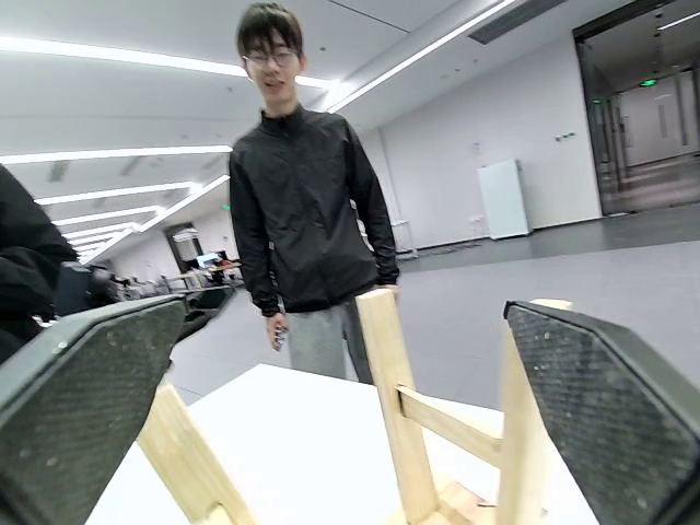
- Give me the range from the camera to the spot at (283,243).
- about 101.3 cm
- How much extra distance from the camera does the spot at (296,101) have compared with the spot at (121,427)?
- about 87.3 cm
- Could you estimate how far the spot at (56,509) is from the camera?
- about 5.2 cm
- Which object has the greater depth, the spot at (375,496) or the spot at (328,334)?
- the spot at (328,334)
